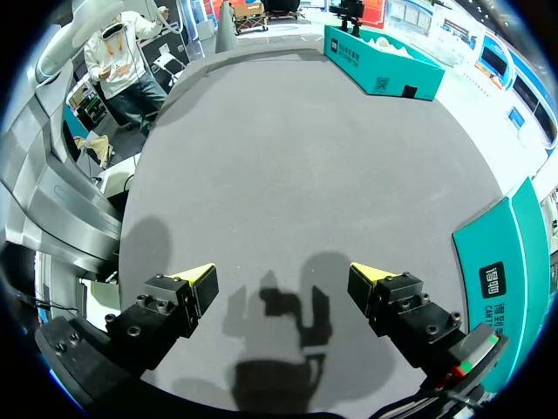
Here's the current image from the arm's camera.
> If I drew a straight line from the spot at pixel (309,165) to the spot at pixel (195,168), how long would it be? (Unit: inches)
roughly 8 inches
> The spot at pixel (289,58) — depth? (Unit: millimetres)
roughly 553 millimetres
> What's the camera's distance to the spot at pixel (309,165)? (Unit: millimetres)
roughly 302 millimetres
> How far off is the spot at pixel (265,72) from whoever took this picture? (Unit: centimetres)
roughly 49 centimetres
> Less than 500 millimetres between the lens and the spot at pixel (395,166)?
yes
